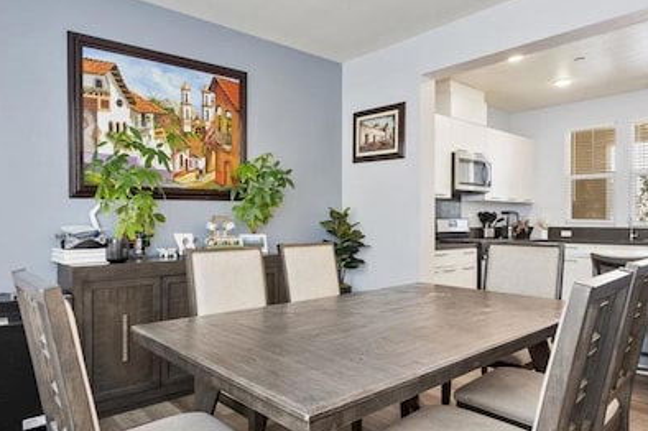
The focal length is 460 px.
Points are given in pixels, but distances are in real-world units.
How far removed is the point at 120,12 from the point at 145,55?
12.0 inches

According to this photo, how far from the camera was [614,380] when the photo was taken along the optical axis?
1527 millimetres

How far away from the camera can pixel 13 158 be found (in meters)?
2.54

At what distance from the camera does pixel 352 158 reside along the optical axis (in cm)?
441

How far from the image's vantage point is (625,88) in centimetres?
539

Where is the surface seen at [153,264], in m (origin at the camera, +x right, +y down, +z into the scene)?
(-1.05, 0.30, 2.72)

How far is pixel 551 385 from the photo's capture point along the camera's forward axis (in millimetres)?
1044

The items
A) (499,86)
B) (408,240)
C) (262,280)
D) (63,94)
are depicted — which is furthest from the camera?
(499,86)

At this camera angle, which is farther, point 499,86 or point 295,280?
point 499,86

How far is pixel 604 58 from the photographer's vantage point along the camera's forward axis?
172 inches

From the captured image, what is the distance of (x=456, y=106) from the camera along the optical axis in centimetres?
496

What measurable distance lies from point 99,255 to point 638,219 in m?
5.72

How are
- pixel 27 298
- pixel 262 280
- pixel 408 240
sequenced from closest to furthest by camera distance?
pixel 27 298, pixel 262 280, pixel 408 240

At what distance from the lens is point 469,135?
5028mm

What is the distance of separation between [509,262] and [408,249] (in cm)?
122

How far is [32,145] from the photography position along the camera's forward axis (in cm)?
260

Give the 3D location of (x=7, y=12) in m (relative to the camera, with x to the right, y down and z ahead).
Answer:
(-1.85, -1.18, 2.54)

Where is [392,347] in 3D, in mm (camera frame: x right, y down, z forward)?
(212, 425, 1472)

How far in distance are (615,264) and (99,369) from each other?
337 cm

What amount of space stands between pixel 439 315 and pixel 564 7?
2262 millimetres

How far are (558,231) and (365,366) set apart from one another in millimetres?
5492

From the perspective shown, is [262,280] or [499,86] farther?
[499,86]

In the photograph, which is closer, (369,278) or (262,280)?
(262,280)
